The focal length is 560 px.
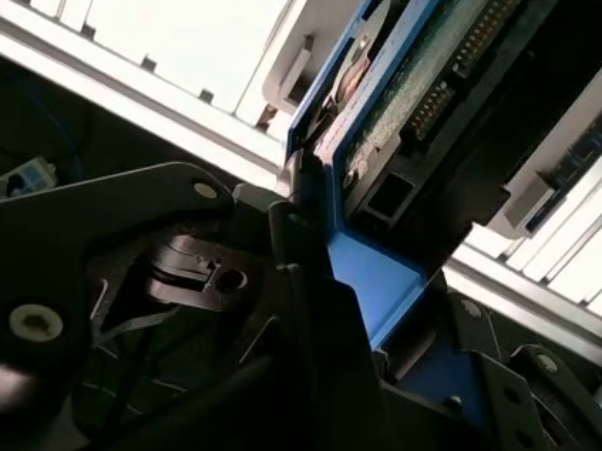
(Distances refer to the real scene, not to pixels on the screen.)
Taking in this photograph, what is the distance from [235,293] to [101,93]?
11.54 inches

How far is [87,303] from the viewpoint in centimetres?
7.5

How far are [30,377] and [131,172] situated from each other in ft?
0.16

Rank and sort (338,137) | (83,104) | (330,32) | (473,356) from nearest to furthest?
(473,356)
(338,137)
(330,32)
(83,104)

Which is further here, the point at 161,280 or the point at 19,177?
the point at 19,177

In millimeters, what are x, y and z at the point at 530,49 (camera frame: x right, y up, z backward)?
(44, 34, -109)

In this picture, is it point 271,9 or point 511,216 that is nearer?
point 271,9

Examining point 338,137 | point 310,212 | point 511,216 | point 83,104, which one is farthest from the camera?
point 83,104

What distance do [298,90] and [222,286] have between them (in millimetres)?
249

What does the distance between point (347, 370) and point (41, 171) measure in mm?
1352

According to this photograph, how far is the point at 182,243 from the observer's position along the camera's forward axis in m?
0.10

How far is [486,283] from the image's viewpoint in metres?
0.42

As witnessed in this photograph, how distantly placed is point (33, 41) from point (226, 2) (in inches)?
4.85

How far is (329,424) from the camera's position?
0.229 ft

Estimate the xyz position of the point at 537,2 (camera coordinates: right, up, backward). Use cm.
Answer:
(4.4, 4.2, -10.6)

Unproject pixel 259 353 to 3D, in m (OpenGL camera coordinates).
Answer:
(-0.007, -0.022, -0.094)

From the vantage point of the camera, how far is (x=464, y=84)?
116mm

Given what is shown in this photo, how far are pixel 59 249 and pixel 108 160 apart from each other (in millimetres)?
1274

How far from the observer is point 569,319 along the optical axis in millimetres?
436

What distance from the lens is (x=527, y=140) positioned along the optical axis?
116 mm

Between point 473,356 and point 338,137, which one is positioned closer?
point 473,356

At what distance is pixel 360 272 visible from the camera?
0.13 meters

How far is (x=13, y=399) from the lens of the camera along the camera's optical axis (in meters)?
0.07
